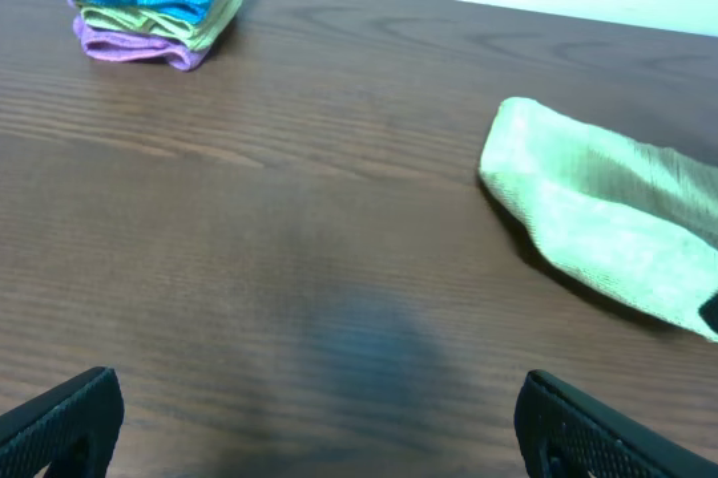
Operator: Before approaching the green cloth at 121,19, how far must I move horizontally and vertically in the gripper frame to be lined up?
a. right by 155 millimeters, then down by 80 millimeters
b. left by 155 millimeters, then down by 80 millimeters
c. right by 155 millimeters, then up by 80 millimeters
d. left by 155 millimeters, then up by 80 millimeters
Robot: d
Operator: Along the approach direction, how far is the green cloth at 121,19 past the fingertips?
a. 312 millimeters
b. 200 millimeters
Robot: a
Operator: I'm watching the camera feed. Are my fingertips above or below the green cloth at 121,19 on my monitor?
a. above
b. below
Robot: b
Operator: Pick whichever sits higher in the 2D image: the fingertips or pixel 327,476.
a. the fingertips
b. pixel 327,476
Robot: a
